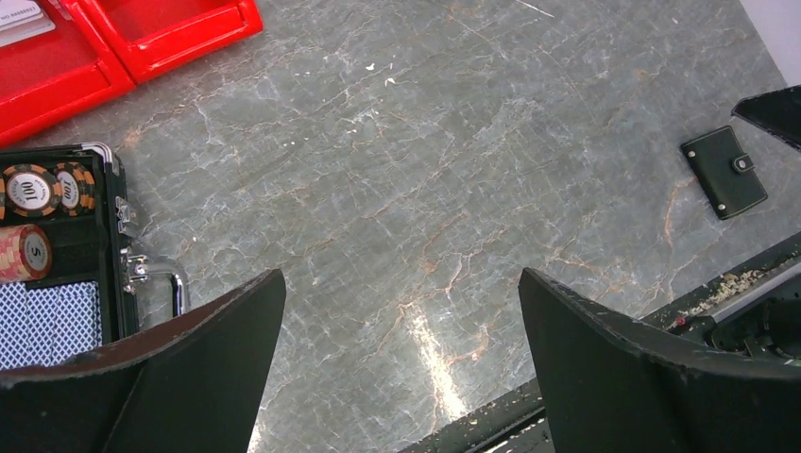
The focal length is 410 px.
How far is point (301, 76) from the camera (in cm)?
40.1
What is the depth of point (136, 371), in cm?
6.7
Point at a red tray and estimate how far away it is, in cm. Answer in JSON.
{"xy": [160, 32], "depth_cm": 33.4}
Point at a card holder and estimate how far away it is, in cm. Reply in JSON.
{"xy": [722, 165], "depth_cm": 49.9}
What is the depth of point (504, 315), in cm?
39.6
